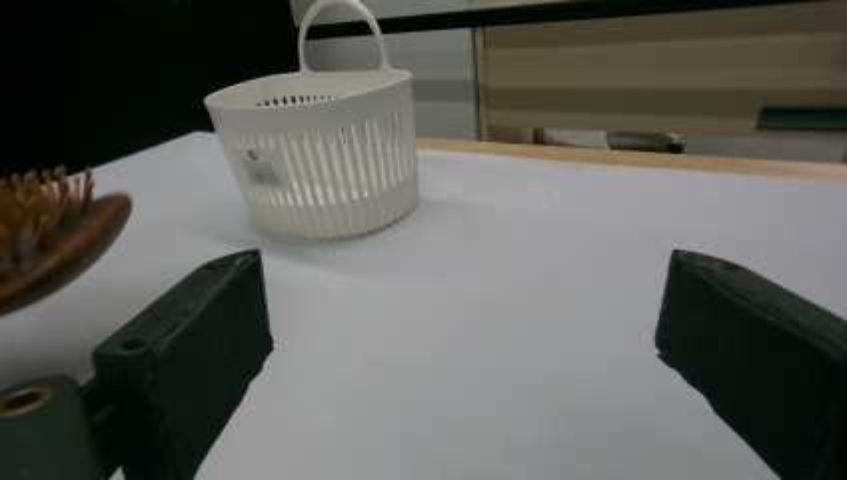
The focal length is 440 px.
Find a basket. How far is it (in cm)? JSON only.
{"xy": [312, 127], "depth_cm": 26.9}
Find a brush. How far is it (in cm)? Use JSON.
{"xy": [60, 225], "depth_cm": 18.6}
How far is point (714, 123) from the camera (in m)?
1.216
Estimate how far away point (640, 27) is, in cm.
117.2
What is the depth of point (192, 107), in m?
1.487
